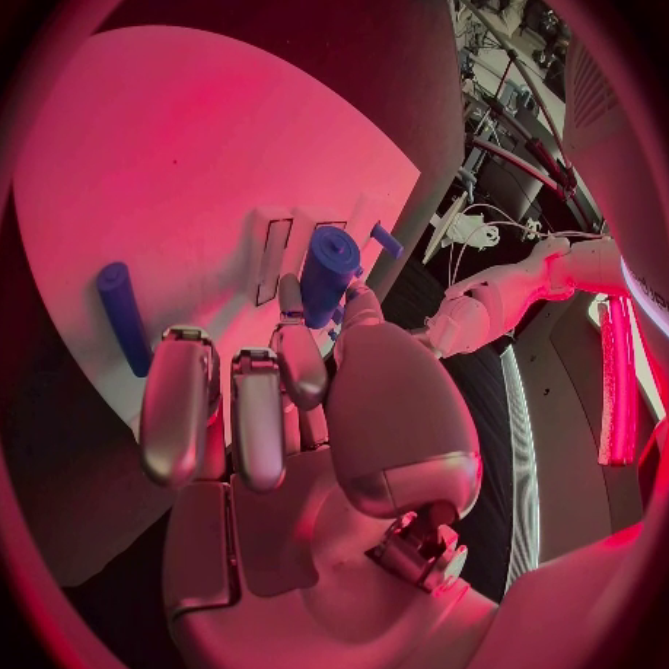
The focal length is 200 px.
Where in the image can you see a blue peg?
(124, 318)

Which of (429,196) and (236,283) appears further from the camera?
(429,196)

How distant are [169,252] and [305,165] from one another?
0.087 m

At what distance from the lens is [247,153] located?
0.237ft

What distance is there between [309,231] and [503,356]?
368.4cm

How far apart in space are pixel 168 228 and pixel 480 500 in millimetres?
1719

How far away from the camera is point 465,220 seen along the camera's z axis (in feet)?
4.162

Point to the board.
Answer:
(161, 177)

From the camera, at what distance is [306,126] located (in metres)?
0.085

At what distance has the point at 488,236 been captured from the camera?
123.6cm

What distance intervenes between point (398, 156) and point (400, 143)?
0.045 ft

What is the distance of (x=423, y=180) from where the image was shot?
0.964ft

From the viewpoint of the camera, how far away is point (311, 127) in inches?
3.46

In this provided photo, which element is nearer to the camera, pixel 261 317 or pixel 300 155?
pixel 300 155

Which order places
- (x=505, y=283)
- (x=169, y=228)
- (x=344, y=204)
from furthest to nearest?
(x=505, y=283) → (x=344, y=204) → (x=169, y=228)

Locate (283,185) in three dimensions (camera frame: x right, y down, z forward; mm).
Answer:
(-30, -71, 102)

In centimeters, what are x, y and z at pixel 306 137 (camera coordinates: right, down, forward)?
(-1.5, -9.1, 9.1)

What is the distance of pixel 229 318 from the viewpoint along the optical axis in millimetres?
133

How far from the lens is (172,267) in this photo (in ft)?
0.244
